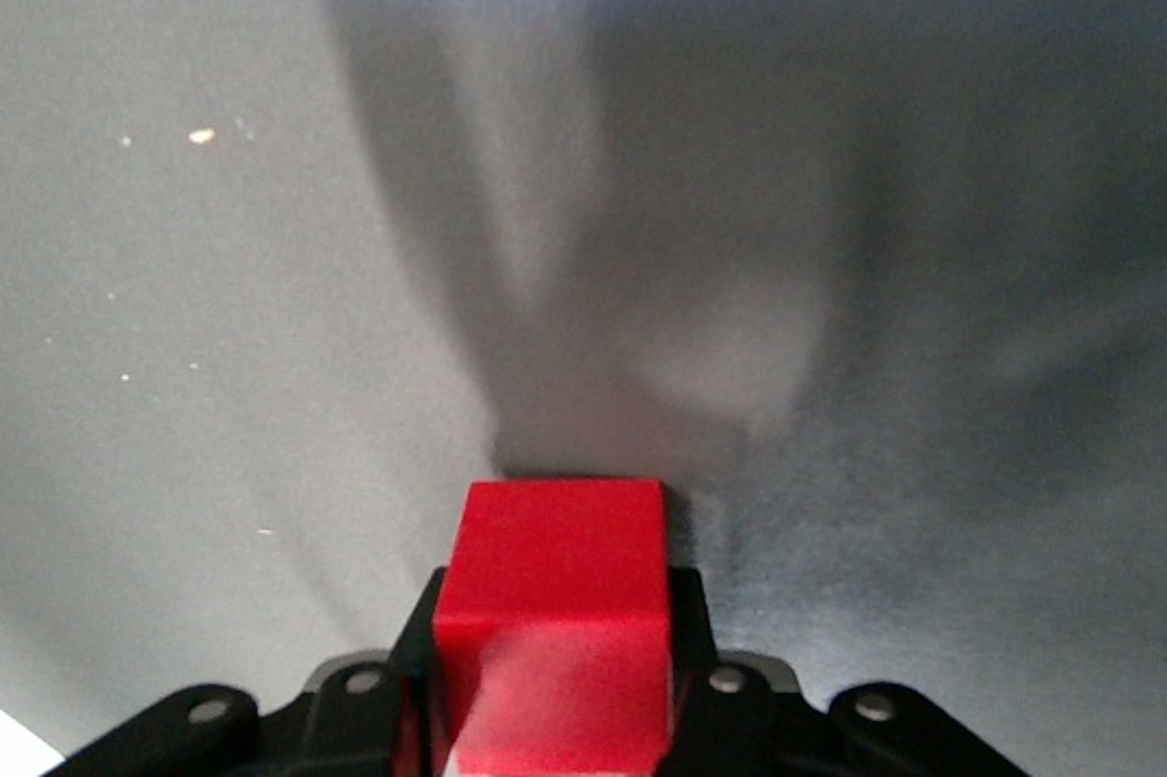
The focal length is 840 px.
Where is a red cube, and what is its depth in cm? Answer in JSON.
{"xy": [555, 643], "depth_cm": 12.4}
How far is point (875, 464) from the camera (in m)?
0.14
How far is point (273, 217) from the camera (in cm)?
13.5
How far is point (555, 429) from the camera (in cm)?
15.1
